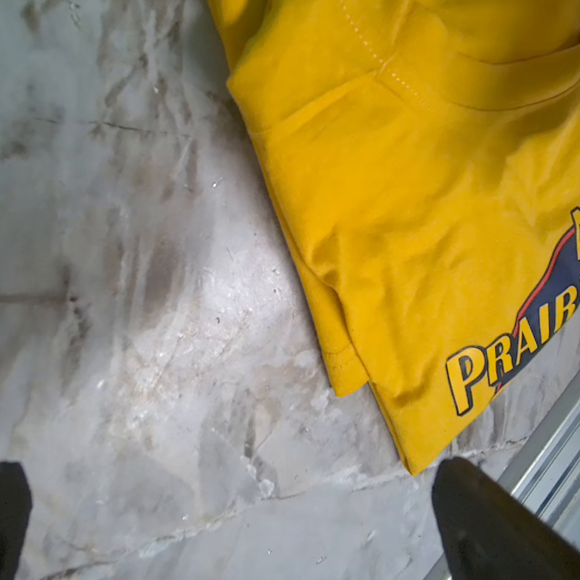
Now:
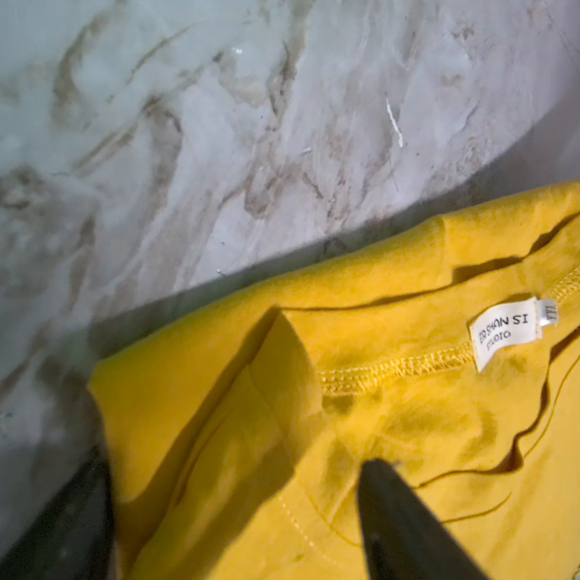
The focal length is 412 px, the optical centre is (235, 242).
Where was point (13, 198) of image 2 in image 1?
out of view
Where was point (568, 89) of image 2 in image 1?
out of view
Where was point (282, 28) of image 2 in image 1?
out of view
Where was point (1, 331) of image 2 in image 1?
out of view
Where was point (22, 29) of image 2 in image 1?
out of view
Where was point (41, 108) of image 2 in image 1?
out of view
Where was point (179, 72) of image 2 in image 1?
out of view
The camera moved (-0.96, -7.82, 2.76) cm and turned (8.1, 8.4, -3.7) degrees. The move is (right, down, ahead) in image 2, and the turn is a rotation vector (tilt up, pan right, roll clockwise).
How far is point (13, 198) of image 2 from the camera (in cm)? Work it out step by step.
Same point in image 1: out of view, so can't triangulate
Depth ≈ 8.0 cm
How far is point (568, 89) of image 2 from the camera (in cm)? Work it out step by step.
Same point in image 1: out of view, so can't triangulate
Depth ≈ 21.9 cm
